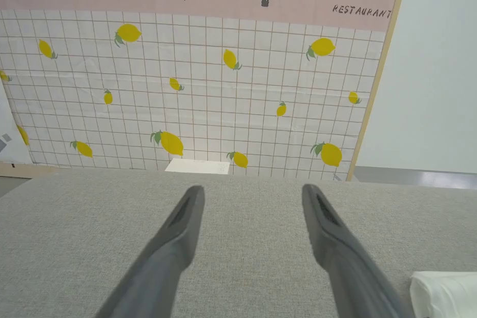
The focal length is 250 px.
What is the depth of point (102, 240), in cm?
28.6
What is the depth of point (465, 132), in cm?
103.1
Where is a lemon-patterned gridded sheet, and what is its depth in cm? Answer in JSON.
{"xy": [140, 88], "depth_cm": 84.9}
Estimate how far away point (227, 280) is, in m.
0.242
